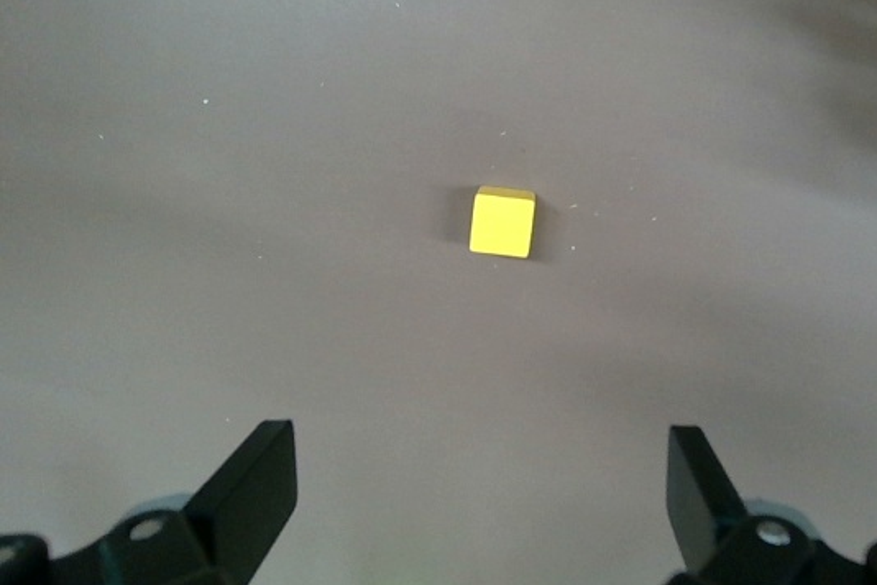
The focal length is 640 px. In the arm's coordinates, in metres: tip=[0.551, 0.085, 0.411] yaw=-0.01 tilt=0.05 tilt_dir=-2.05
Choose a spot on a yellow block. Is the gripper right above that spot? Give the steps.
Yellow block: pixel (501, 222)
Where the gripper would land: (521, 213)
Error right in the image: about -0.017 m
Error up in the image: about -0.008 m
Image right, in the arm's axes = (cos(yaw), sin(yaw)) = (cos(-0.01), sin(-0.01)) = (1.000, -0.010)
Image up, in the arm's axes = (-sin(yaw), cos(yaw)) = (0.010, 1.000)
Move = error right * image right + error up * image up = -0.017 * (1.000, -0.010) + (-0.008) * (0.010, 1.000) = (-0.017, -0.008) m
Target = tip + move = (0.551, 0.085) + (-0.017, -0.008) = (0.534, 0.077) m
Distance to move = sqrt((-0.017)^2 + (-0.008)^2) = 0.019 m
Lined up (within 0.02 m)? 0.019 < 0.02, so yes
